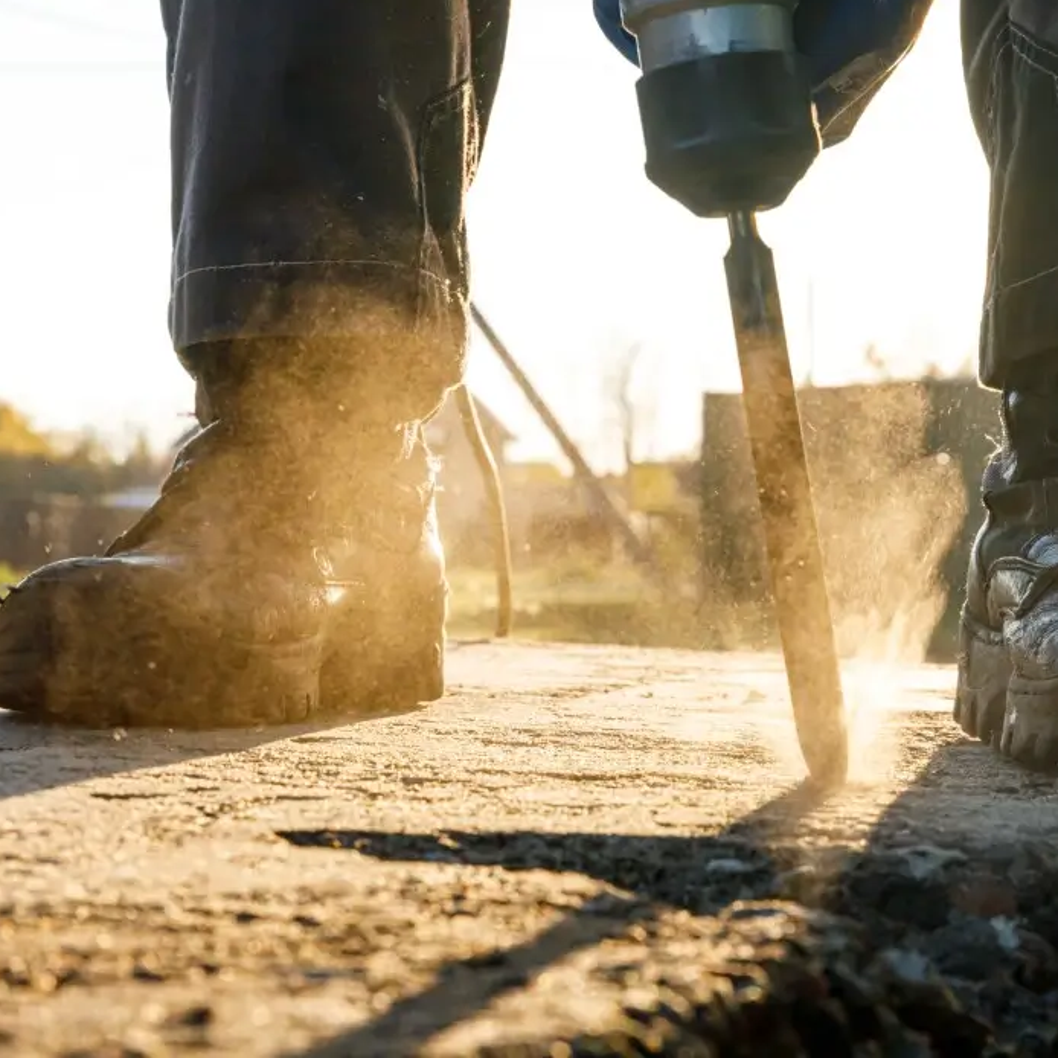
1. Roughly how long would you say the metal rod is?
0.263 m
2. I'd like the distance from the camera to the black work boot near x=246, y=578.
1.211 m
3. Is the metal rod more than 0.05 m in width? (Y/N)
N
